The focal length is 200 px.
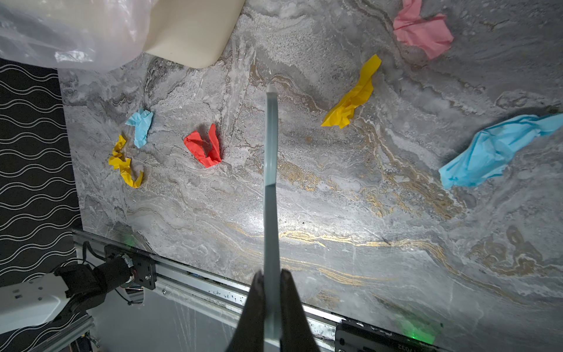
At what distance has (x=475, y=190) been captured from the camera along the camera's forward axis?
207 mm

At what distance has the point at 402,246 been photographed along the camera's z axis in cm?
24.2

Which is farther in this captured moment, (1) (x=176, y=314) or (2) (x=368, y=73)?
(1) (x=176, y=314)

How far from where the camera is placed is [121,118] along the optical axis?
0.45 metres

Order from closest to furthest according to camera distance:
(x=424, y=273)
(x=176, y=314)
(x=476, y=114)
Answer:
(x=476, y=114) → (x=424, y=273) → (x=176, y=314)

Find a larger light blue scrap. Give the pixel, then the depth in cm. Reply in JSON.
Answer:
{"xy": [493, 149], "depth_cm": 18.4}

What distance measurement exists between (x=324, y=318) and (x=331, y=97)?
29.9 cm

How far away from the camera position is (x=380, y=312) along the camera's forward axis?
0.26m

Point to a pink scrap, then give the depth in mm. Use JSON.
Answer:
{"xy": [421, 30], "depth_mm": 195}

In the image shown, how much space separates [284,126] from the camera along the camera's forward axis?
0.940 ft

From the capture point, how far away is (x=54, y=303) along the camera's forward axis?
0.35 metres

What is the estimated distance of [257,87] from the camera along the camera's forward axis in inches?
11.68

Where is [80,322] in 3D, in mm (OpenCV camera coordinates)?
(-619, 462, 639)

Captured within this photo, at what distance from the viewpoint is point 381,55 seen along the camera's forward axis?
0.739 ft

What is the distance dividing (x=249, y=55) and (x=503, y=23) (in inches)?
10.79

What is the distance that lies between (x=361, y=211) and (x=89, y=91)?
26.13 inches

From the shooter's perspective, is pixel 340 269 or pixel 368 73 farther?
pixel 340 269

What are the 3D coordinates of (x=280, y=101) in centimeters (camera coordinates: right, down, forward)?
(1.3, -9.5, 28.4)

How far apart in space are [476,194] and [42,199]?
95.6 cm
